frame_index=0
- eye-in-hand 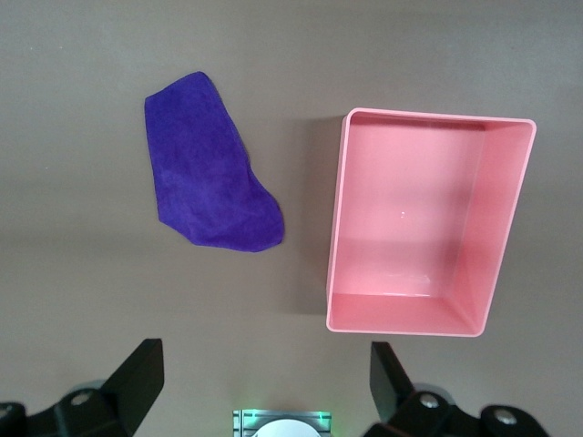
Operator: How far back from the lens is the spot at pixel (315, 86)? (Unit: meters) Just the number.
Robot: 0.512
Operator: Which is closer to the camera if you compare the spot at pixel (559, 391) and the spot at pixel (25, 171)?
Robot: spot at pixel (25, 171)
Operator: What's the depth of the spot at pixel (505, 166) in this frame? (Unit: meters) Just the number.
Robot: 0.483
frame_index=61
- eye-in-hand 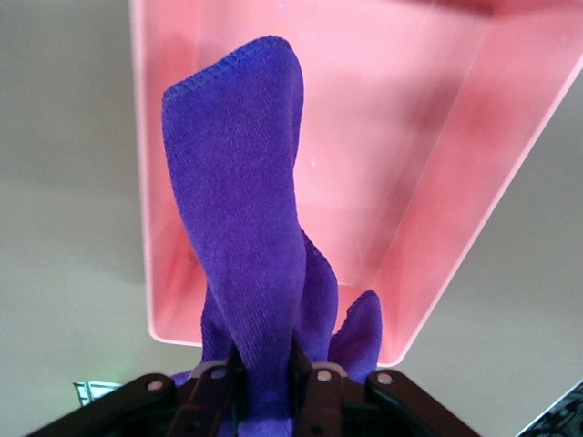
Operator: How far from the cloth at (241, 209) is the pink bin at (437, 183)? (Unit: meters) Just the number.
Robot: 0.230
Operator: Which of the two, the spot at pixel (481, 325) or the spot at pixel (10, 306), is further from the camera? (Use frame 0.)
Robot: spot at pixel (10, 306)
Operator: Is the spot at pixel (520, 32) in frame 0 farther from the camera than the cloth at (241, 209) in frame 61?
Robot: Yes.
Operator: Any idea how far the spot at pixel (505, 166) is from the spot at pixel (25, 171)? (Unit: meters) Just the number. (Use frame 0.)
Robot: 0.711
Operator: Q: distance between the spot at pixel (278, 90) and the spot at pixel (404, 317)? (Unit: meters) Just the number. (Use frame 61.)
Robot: 0.270
